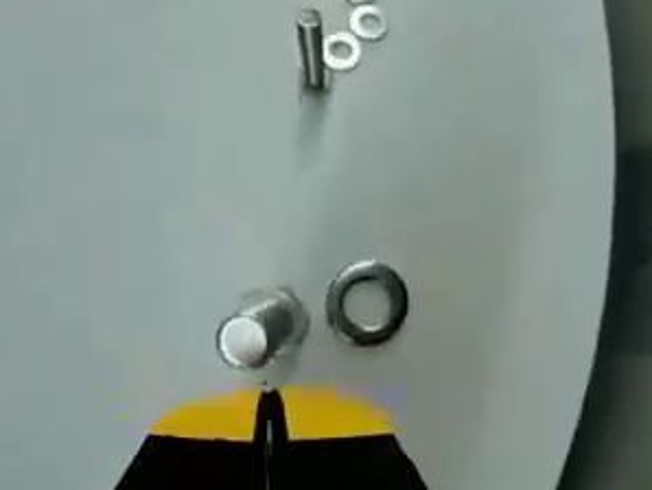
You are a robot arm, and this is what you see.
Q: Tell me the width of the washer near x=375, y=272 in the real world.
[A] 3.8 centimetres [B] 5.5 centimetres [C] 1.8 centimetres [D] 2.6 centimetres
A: [A] 3.8 centimetres
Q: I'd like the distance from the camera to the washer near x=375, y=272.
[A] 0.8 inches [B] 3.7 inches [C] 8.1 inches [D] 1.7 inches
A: [C] 8.1 inches
